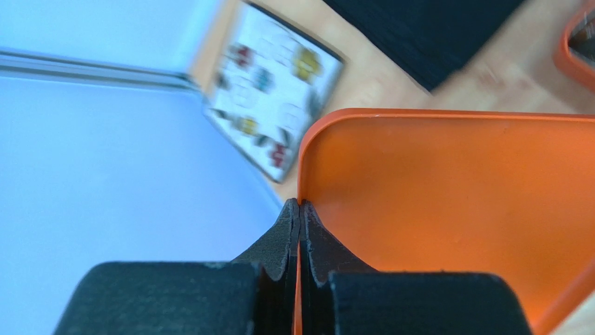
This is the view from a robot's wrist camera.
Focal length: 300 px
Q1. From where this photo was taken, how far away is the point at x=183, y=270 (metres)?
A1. 0.033

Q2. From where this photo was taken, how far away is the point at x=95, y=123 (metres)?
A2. 0.460

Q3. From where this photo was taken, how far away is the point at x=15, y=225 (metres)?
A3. 0.315

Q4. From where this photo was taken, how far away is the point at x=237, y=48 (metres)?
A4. 0.497

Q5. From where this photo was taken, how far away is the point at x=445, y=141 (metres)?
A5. 0.138

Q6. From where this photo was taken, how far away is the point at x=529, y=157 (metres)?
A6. 0.147

